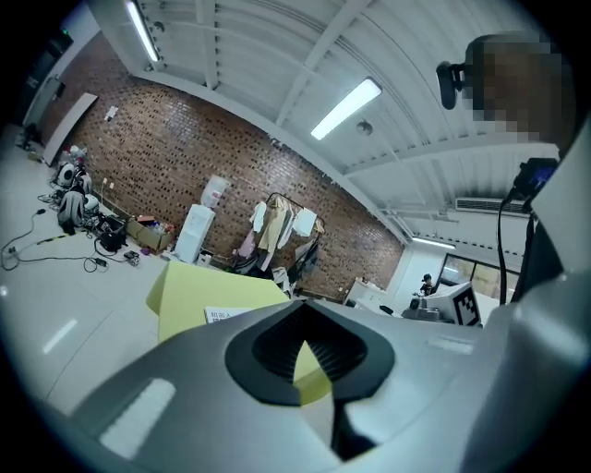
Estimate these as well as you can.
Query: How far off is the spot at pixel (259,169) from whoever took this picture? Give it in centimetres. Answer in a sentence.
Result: The distance from the camera to the spot at pixel (259,169) is 218.9 cm.
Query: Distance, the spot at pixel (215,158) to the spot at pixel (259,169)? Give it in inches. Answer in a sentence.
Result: As the crow flies, the spot at pixel (215,158) to the spot at pixel (259,169) is 29.1 in.
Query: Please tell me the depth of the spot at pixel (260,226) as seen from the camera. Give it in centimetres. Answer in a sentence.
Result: The spot at pixel (260,226) is at a depth of 186.6 cm.
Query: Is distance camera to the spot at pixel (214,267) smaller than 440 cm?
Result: Yes
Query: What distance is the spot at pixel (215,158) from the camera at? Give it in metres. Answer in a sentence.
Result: Relative to the camera, the spot at pixel (215,158) sits at a depth of 1.898 m.
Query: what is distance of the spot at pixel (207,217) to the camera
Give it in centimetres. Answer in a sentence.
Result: Seen from the camera, the spot at pixel (207,217) lies at a depth of 173.8 cm.
